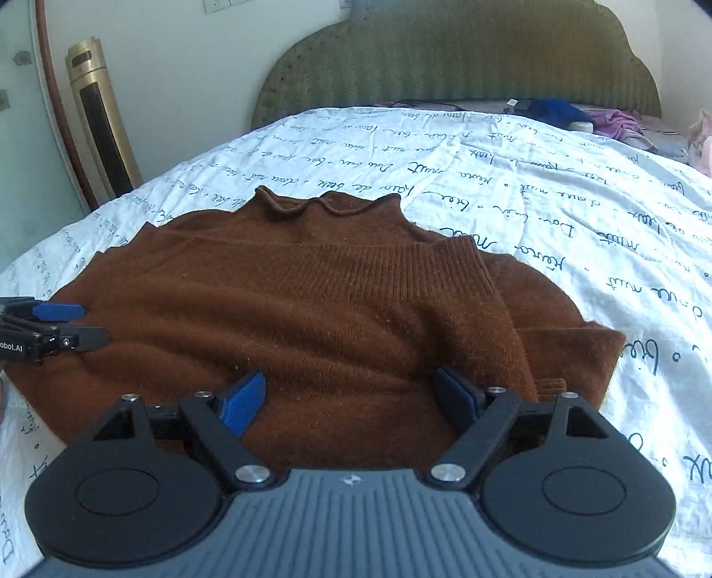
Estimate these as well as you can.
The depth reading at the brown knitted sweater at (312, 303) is 20.0 cm.
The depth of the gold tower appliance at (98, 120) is 67.4 cm.
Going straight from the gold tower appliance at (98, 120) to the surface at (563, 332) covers 115.4 cm.
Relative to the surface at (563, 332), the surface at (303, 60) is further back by 72.5 cm.
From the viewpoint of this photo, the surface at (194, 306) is 20.8 cm away.
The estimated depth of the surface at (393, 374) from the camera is 15.4 cm.
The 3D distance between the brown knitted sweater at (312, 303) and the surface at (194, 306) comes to 8.3 cm.
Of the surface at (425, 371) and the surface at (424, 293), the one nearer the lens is the surface at (425, 371).
